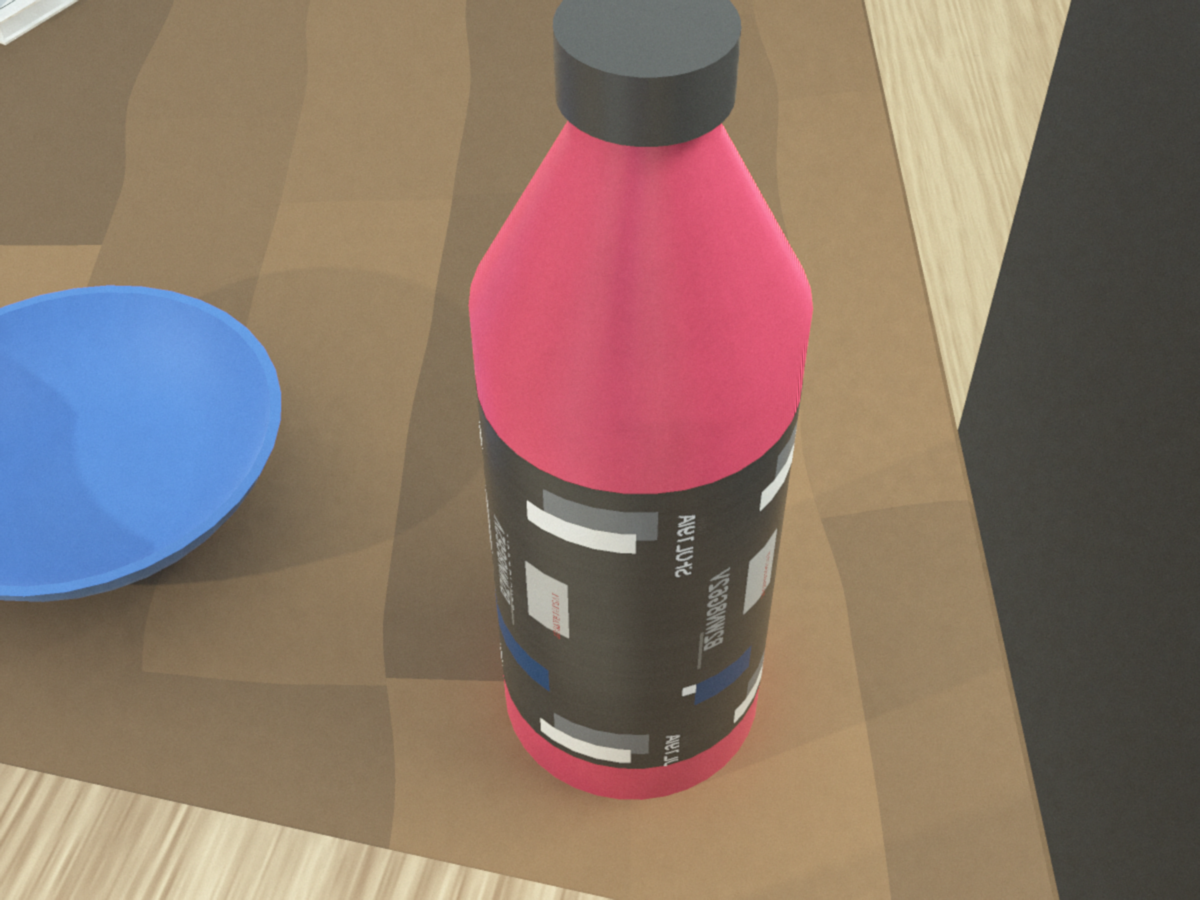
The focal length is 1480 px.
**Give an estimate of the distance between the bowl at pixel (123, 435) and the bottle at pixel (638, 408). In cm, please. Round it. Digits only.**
23

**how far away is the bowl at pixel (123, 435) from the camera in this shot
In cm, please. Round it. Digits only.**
43

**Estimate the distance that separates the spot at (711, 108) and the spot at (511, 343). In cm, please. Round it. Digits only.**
6

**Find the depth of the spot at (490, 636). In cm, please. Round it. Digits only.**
39

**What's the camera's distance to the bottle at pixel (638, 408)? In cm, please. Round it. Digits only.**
26

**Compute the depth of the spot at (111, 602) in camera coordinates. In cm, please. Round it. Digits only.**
40

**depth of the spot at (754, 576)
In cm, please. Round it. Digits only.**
31

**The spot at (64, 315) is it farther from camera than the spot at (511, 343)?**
yep

